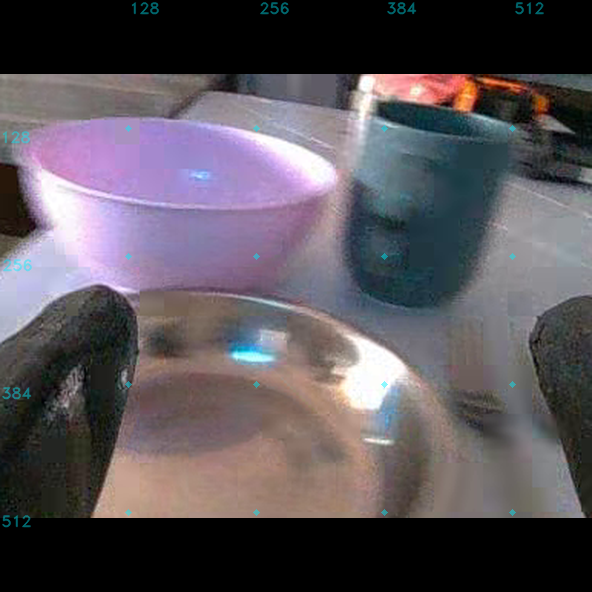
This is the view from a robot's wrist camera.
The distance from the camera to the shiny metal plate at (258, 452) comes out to 21.0 centimeters.
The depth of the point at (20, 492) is 6.2 centimeters.
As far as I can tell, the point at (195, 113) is 65.4 centimeters from the camera.
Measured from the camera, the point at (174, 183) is 33.1 centimeters away.
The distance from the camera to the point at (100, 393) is 8.2 centimeters.
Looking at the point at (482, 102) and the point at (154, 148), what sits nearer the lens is the point at (154, 148).
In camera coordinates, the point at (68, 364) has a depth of 7.3 centimeters.
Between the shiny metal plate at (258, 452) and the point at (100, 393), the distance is 13.5 centimeters.
